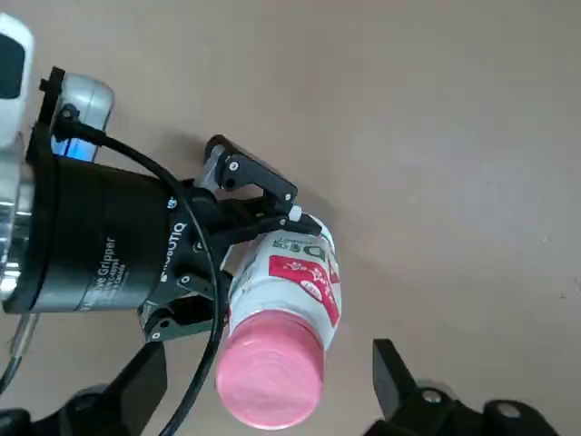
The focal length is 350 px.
Question: Sideways adjustment for the bottle near 288,277, in m?
Answer: 0.007 to the right

Question: How far in front of the tool tip does the bottle near 288,277 sit along the gripper's pointing direction, ignoring sideways offset, in m? Leave out the unit.
Answer: 0.014

Question: How far is it from the fingertips to the pink cap near 271,372, in m? Leave out the unit.
Answer: 0.029

